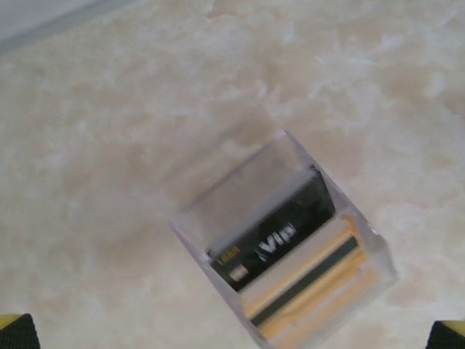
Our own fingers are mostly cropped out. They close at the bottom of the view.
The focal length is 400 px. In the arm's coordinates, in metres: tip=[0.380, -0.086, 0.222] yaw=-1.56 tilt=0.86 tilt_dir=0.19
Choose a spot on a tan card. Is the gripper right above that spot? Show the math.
Tan card: pixel (311, 275)
Going straight down, the gripper lands at: (287, 348)
Offset right in the picture ≈ 0.019 m
Offset up in the picture ≈ 0.043 m
Picture right, in the arm's axes = (cos(yaw), sin(yaw)) = (cos(-1.56), sin(-1.56)) = (0.011, -1.000)
Picture up, in the arm's axes = (-sin(yaw), cos(yaw)) = (1.000, 0.011)
Move = offset right * picture right + offset up * picture up = 0.019 * (0.011, -1.000) + 0.043 * (1.000, 0.011) = (0.043, -0.019) m
Goal = tip + move = (0.380, -0.086) + (0.043, -0.019) = (0.423, -0.105) m
Distance to move = sqrt(0.043^2 + (-0.019)^2) = 0.047 m
Lined up (within 0.02 m)? 0.047 >= 0.02, so no
